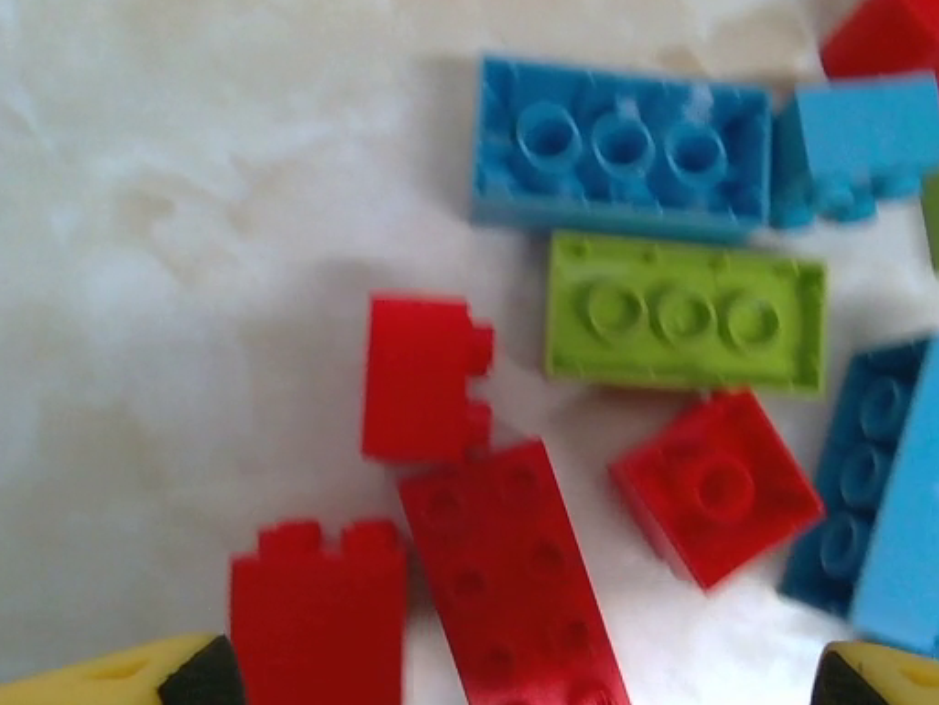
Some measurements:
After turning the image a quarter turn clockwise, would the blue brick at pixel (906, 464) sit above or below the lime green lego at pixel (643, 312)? Below
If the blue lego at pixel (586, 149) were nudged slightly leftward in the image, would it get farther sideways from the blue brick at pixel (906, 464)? Yes
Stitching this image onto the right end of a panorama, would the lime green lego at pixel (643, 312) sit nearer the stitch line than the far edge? No
